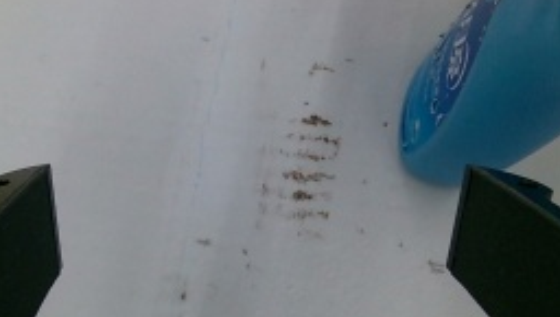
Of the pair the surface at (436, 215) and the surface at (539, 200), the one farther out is the surface at (436, 215).
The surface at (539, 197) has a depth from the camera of 92 mm.
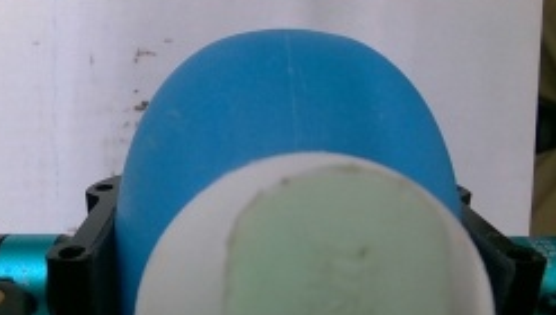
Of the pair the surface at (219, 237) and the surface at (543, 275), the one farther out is the surface at (543, 275).
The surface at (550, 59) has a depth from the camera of 456 mm.
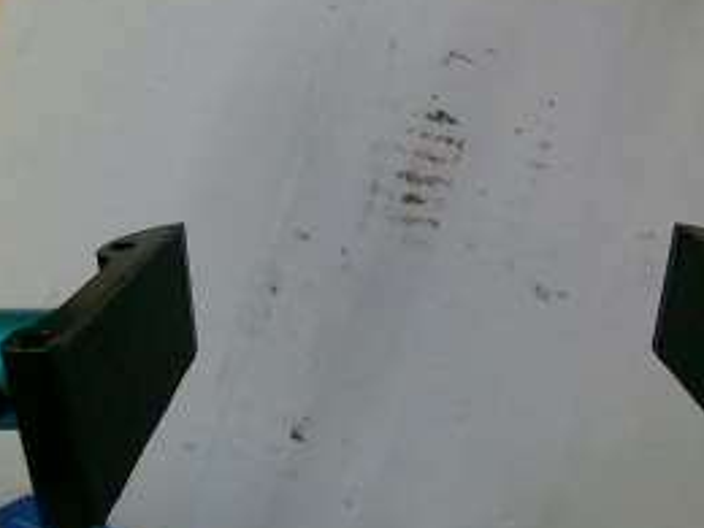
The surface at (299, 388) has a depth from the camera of 309 mm.
